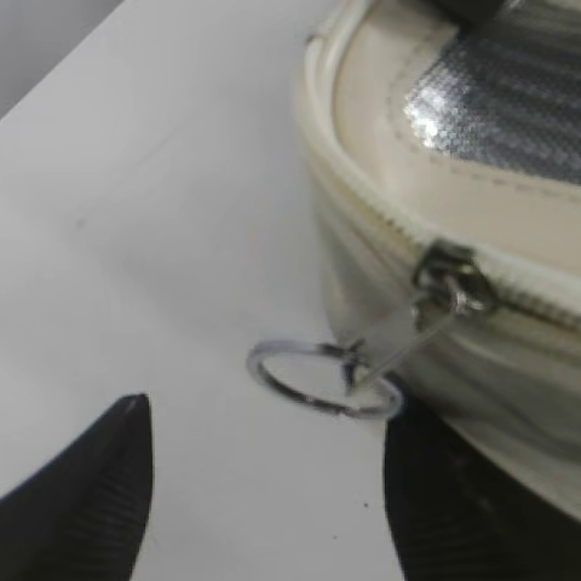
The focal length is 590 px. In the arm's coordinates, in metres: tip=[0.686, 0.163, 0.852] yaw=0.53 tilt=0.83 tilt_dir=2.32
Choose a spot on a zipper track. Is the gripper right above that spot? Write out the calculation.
Zipper track: pixel (496, 272)
Spot straight below the gripper: (330, 489)
Error right in the image ≈ 0.041 m
Error up in the image ≈ 0.017 m
Image right, in the arm's axes = (cos(yaw), sin(yaw)) = (cos(0.53), sin(0.53)) = (0.863, 0.506)
Image up, in the arm's axes = (-sin(yaw), cos(yaw)) = (-0.506, 0.863)
Move = error right * image right + error up * image up = 0.041 * (0.863, 0.506) + 0.017 * (-0.506, 0.863) = (0.027, 0.035) m
Target = tip + move = (0.686, 0.163) + (0.027, 0.035) = (0.713, 0.198) m
Length of the move = sqrt(0.027^2 + 0.035^2) = 0.044 m
Lined up (within 0.02 m)? 0.044 >= 0.02, so no
